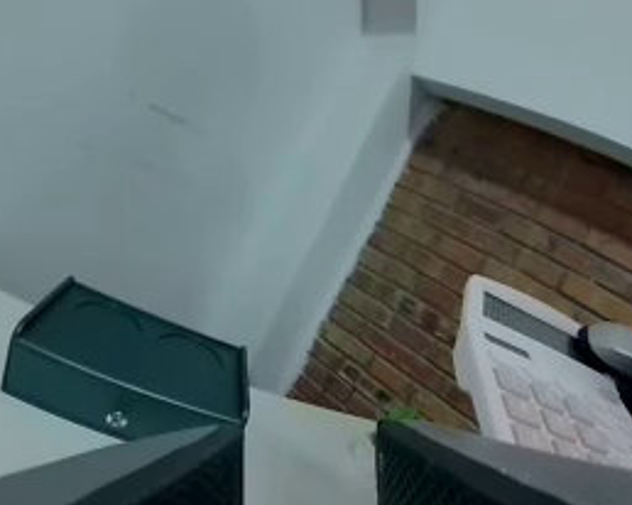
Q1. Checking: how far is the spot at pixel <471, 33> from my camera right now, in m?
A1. About 0.768 m.

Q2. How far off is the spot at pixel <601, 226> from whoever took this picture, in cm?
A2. It's 73.7 cm away.

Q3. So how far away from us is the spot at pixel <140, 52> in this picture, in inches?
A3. Its depth is about 20.7 in.

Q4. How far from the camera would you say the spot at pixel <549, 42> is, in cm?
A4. Close to 67.2 cm.

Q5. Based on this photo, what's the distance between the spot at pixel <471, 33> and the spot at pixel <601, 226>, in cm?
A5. It's about 55.7 cm.

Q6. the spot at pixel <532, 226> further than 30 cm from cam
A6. Yes.

